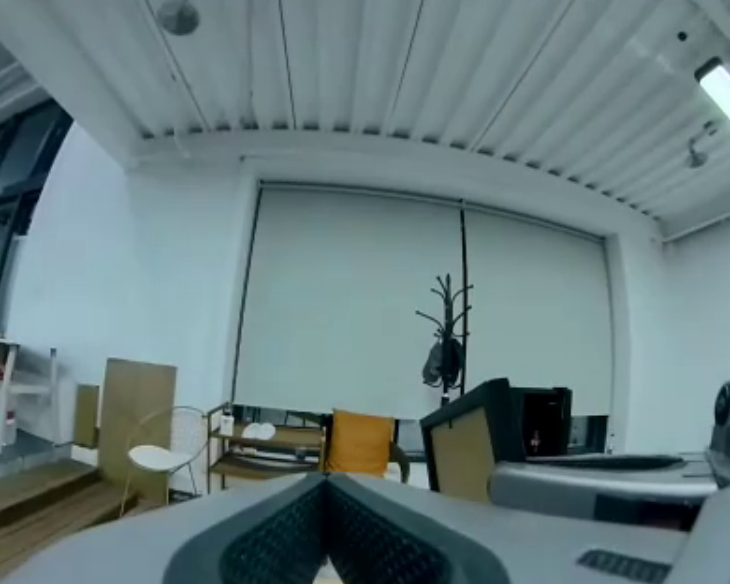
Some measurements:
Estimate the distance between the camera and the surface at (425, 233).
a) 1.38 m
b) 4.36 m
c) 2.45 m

c

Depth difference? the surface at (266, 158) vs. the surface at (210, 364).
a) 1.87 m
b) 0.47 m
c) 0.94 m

b

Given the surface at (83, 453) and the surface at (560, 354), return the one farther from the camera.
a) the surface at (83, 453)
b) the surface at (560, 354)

b

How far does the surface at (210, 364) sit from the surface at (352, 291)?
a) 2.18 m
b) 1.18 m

b

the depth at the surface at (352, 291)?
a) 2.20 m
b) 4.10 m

a

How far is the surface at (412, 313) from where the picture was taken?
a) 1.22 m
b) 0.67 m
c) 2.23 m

c

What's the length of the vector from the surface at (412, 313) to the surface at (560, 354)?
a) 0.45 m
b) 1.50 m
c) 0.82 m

b

